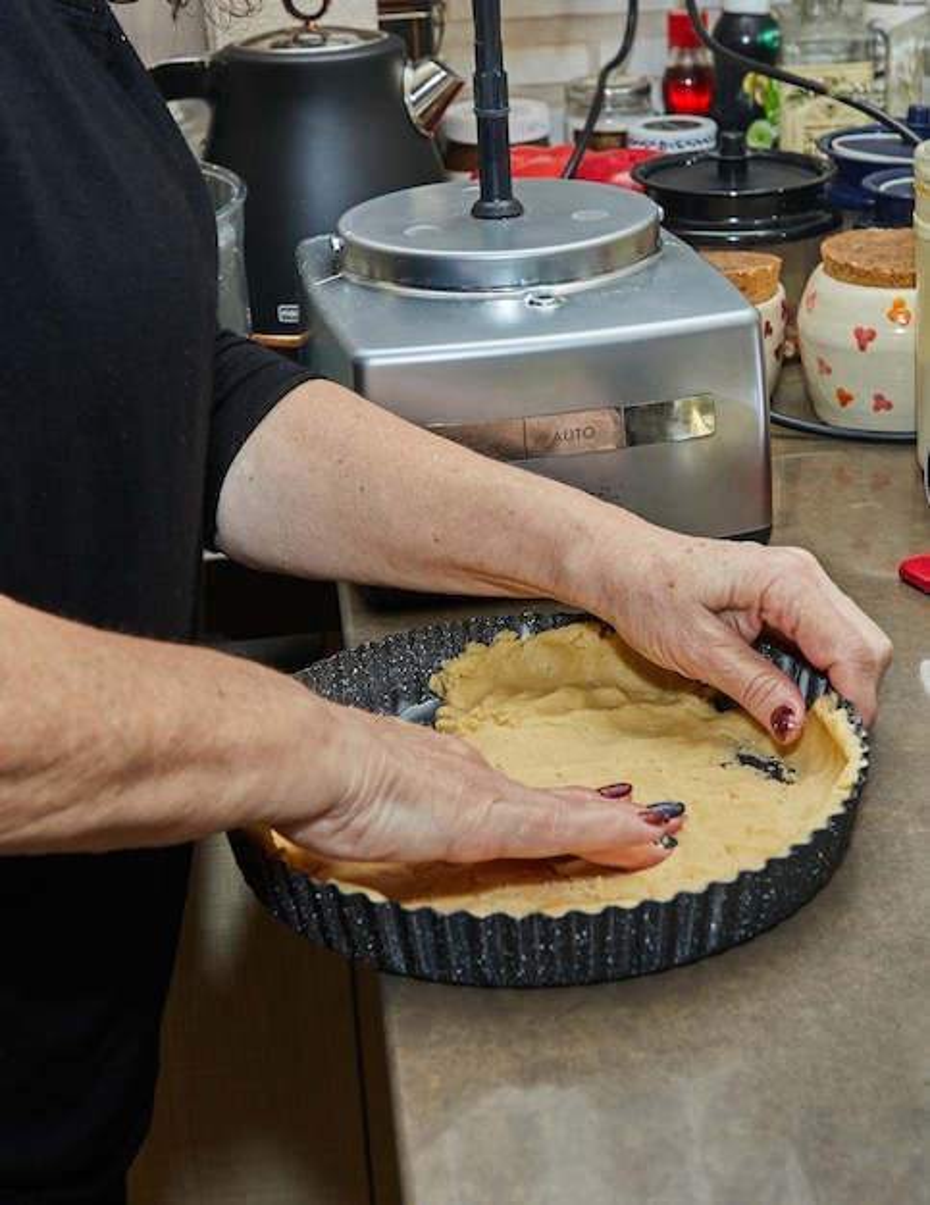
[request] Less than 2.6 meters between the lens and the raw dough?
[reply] Yes.
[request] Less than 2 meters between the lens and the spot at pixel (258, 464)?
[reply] Yes.
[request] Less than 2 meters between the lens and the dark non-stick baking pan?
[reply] Yes.
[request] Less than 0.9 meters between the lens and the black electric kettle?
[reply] No.
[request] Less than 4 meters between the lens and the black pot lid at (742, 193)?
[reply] Yes.
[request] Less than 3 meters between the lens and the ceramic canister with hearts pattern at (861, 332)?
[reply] Yes.
